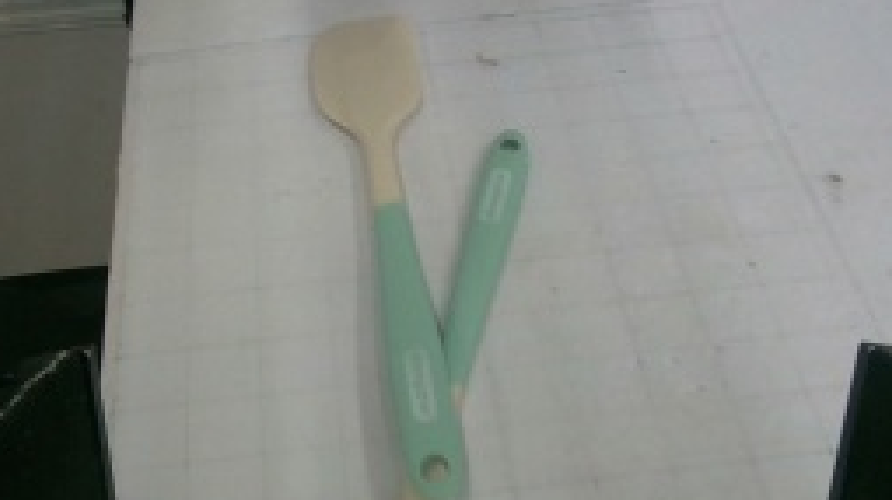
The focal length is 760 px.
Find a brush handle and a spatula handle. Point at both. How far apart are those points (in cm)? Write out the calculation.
Brush handle: at (505, 169), depth ≈ 27.1 cm
Spatula handle: at (428, 421), depth ≈ 22.2 cm
Difference in the image plane ≈ 9.0 cm
Depth difference = 27.1 - 22.2 = 4.9 cm
Total distance = sqrt(difference in the image plane^2 + depth difference^2) = sqrt(9.0^2 + 4.9^2) = 10.2 cm
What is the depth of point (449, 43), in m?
0.312
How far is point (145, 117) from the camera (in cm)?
29.9
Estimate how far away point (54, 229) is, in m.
1.076
